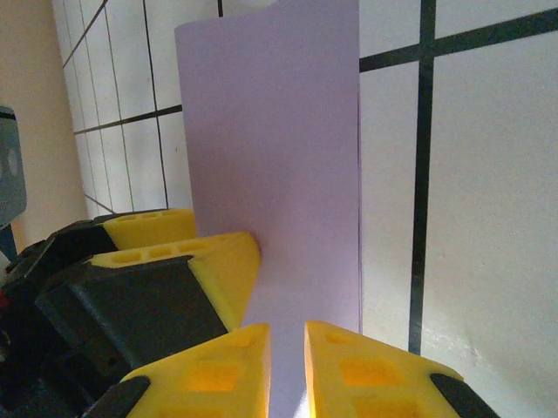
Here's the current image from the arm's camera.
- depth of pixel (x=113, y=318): 0.11 m
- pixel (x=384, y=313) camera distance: 0.11 m
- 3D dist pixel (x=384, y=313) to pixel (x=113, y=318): 0.09 m
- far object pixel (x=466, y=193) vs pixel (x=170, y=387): pixel (x=466, y=193)
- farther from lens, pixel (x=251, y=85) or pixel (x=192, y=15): pixel (x=192, y=15)
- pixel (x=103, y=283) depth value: 0.11 m
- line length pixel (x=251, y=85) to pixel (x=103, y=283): 0.09 m
